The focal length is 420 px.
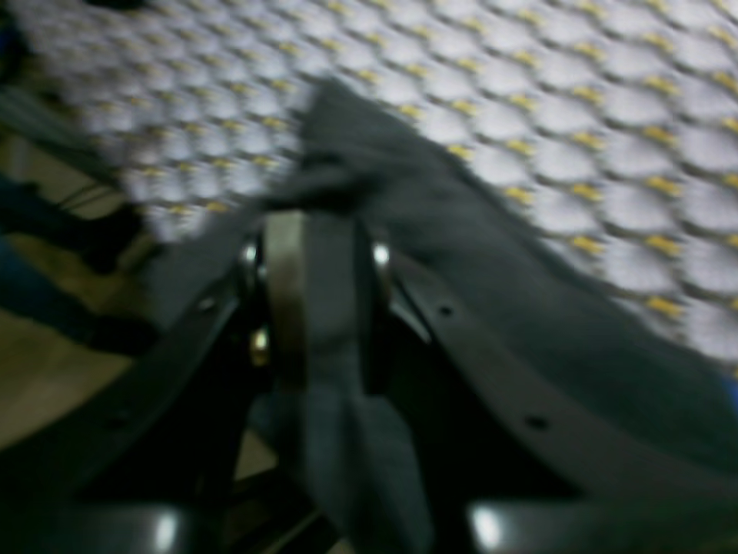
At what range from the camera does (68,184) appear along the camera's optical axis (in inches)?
53.43

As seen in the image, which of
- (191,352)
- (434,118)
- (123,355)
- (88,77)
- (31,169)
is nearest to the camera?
(191,352)

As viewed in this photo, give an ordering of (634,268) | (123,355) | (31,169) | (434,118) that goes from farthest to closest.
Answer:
(31,169), (123,355), (434,118), (634,268)

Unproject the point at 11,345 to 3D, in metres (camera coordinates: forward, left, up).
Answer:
(1.199, 1.109, -0.212)

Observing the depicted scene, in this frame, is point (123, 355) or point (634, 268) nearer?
point (634, 268)

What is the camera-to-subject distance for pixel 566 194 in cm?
20.2

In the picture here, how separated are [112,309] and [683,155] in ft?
4.285

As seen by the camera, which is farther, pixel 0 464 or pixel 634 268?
pixel 634 268

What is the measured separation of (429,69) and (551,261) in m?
0.125

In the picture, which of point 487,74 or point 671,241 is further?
point 487,74

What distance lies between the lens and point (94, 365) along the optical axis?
112.7cm

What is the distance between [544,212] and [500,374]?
0.499 ft

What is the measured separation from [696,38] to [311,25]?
20.1cm

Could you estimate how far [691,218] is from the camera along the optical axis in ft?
0.614

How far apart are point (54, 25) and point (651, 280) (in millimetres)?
453

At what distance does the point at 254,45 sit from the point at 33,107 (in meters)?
0.673

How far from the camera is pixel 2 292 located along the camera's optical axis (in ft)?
2.730

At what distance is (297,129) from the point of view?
0.793 feet

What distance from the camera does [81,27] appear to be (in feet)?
1.029

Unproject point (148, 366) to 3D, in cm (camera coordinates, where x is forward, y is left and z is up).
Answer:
(6.7, 3.7, -1.5)

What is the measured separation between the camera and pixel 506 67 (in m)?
0.226

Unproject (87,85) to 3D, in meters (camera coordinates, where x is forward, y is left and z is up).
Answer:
(0.293, 0.210, 0.143)

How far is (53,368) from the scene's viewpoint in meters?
1.149
